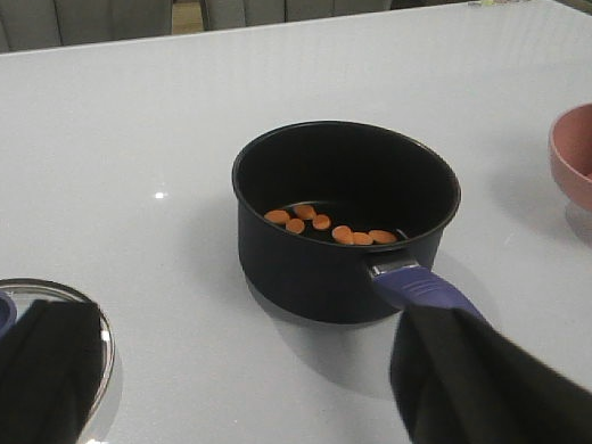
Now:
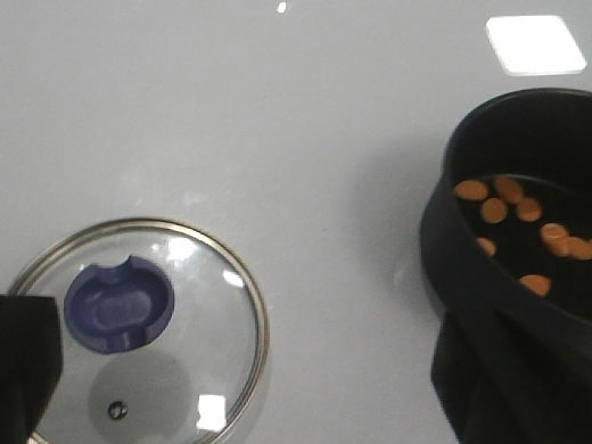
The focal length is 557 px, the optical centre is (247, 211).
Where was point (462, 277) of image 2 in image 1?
[264, 254]
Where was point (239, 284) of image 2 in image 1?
hidden
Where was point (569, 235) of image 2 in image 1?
[353, 231]
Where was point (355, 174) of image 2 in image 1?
[183, 222]
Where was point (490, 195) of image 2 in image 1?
[291, 217]
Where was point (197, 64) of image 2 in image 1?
[39, 170]
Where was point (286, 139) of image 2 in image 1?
[122, 209]
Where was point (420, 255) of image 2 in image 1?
[242, 265]
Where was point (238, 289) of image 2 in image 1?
hidden
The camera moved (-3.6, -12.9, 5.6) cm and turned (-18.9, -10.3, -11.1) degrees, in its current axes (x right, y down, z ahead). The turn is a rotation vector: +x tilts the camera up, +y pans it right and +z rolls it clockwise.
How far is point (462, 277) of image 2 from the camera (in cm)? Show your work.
Match in image 1: (264, 254)
Lens distortion: small
Corrected for the turn = (264, 254) rotated by (18.9, 10.3, 11.1) degrees = (378, 80)
Parallax in y = 80 - 277 = -197 px
Pixels from centre = 80 - 211 = -131 px
Depth = (focal length * move down - pixels from centre * move ahead) / parallax = (557 * (-12.9) - (-131) * 5.6) / (-197) = (-7185.3 - (-733.6)) / (-197) = -6451.7 / (-197) = 32.7 cm
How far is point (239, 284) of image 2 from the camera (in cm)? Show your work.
Match in image 1: hidden, so can't triangulate
Depth by eye ≈ 38.0 cm
